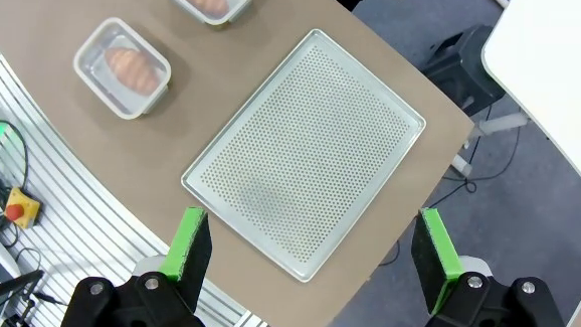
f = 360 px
width of the perforated metal tray at column 305, row 151 in scene (centimetres) ... 41.2
the perforated metal tray at column 305, row 151 depth (centimetres) ... 69.0
